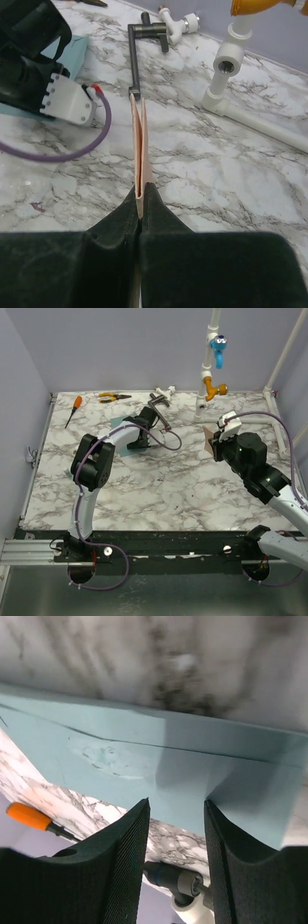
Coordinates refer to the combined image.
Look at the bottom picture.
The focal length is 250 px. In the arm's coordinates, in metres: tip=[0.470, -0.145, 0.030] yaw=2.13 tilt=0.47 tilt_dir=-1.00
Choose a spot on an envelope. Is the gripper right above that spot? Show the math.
Envelope: pixel (173, 750)
Spot straight below the gripper: (183, 794)
Error right in the image ≈ -0.004 m
Error up in the image ≈ 0.038 m
Image right, in the arm's axes = (cos(yaw), sin(yaw)) = (cos(2.13), sin(2.13)) = (-0.531, 0.848)
Image up, in the arm's axes = (-sin(yaw), cos(yaw)) = (-0.848, -0.531)
Move = error right * image right + error up * image up = -0.004 * (-0.531, 0.848) + 0.038 * (-0.848, -0.531) = (-0.030, -0.024) m
New position = tip + move = (0.470, -0.145) + (-0.030, -0.024) = (0.440, -0.169) m
Length of the move = sqrt((-0.030)^2 + (-0.024)^2) = 0.038 m
Lined up (within 0.02 m)? 0.038 >= 0.02, so no
